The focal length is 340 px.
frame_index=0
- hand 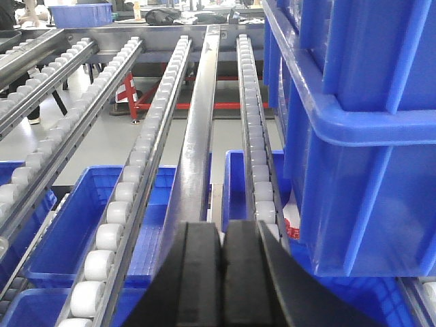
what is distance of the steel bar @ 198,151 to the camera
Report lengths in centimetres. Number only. 47.0
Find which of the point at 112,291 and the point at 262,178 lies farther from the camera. point at 262,178
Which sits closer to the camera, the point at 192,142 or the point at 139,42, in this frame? point at 192,142
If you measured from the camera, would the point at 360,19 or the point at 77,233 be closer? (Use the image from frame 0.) point at 360,19
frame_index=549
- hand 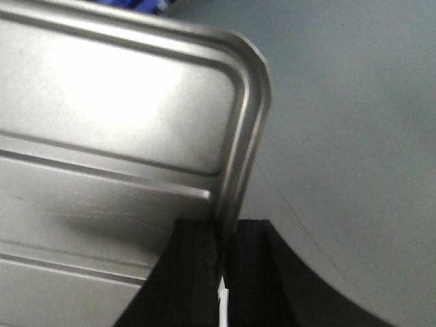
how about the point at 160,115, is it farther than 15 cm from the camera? no
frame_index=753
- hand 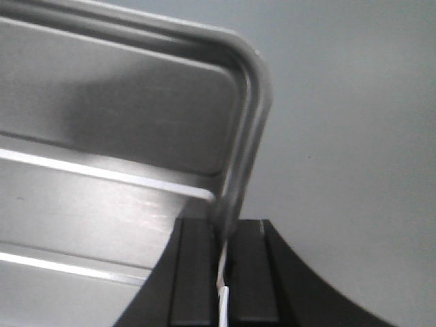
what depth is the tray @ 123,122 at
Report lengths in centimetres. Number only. 12.2
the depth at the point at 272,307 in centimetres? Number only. 7.8
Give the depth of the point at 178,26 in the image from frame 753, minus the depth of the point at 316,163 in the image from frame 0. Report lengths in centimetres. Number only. -16.8
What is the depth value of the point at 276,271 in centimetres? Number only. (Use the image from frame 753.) 8.5
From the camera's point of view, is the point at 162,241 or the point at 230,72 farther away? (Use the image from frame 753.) point at 162,241
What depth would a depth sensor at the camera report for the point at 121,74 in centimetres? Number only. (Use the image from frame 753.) 11.7
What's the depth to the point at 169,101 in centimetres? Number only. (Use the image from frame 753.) 11.9
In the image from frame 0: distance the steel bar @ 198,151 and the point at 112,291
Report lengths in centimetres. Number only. 21.3
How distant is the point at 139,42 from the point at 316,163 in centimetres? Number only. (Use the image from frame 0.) 86.1
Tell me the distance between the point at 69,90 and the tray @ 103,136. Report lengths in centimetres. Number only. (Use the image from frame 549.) 1.7
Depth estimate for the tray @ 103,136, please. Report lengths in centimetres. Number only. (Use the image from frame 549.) 11.1
